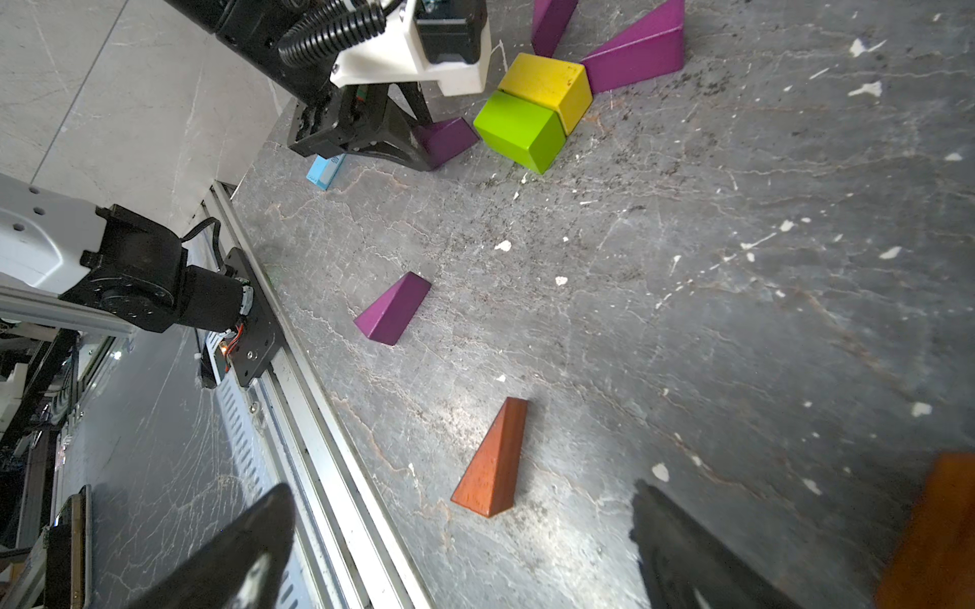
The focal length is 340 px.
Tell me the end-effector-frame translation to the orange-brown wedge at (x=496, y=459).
right 1.3cm, down 6.4cm, forward 6.7cm
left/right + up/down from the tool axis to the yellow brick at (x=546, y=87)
right 5.0cm, up 10.8cm
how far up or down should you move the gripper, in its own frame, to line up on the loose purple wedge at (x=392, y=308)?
down 3.0cm
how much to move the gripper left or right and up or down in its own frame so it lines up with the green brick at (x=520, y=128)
right 3.2cm, up 8.5cm
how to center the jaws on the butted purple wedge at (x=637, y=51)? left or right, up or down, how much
right 10.2cm, up 12.5cm
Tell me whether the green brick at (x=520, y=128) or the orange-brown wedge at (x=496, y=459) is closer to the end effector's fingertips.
the orange-brown wedge
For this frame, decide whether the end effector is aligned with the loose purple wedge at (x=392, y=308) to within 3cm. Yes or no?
no
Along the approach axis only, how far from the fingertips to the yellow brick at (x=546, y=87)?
21.0cm
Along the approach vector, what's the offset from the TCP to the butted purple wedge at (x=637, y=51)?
19.5cm
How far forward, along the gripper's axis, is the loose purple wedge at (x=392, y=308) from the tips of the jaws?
16.8cm
